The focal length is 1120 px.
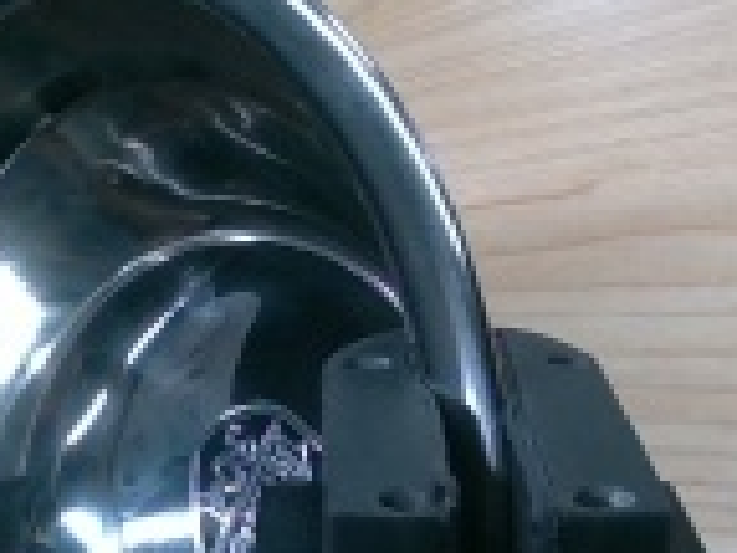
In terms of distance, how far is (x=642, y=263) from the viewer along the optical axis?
211 mm

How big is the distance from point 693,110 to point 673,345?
62 mm

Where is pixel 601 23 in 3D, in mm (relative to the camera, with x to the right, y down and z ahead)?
(56, -60, 271)

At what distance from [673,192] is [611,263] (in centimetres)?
2.0

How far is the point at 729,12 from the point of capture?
0.250 meters

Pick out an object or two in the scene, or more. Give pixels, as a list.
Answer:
- steel bowl [48, 412]

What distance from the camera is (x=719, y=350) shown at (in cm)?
18.9

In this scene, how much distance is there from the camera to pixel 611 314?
206 mm

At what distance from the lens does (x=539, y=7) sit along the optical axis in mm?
290

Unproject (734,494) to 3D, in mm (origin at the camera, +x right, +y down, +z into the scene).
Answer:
(56, 33, 169)

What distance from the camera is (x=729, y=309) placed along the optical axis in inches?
7.62

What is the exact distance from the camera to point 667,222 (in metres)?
0.215

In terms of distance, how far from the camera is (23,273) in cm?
18.3
